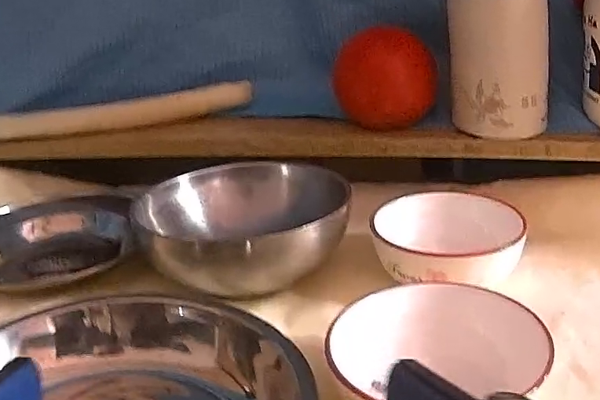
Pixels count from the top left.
If you index the photo as a matrix with rows counted from the top, does the red ball sit in an earlier row than the white tumbler?
A) yes
B) no
B
In the picture, if the red ball slid a little to the right, would the sideways gap between the red ball and the white tumbler widen?
A) yes
B) no
B
Would moving the white tumbler leftward in the camera view bring it horizontally closer to the red ball?
A) no
B) yes
B
If the picture loses rows of pixels from its top, does the white tumbler outlast the red ball?
A) no
B) yes
A
On which side should I place a label so it stays clear of the steel bowl seen at 199,219, right or left?
A) right
B) left
A
